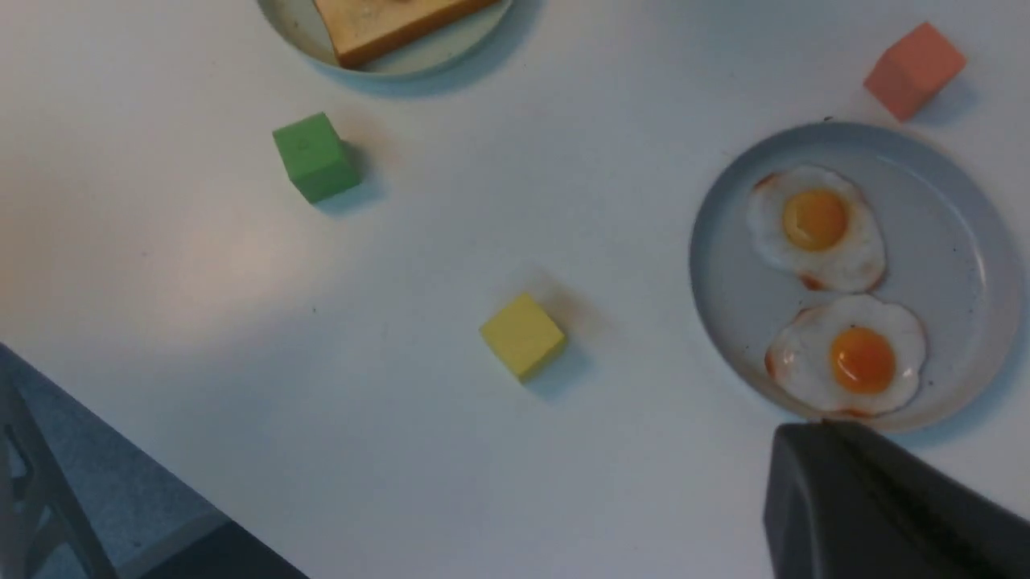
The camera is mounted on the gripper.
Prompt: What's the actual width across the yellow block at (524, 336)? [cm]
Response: 4cm

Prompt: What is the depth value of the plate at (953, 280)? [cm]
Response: 43cm

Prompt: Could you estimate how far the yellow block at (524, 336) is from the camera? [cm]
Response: 40cm

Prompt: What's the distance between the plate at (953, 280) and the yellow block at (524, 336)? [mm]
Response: 256mm

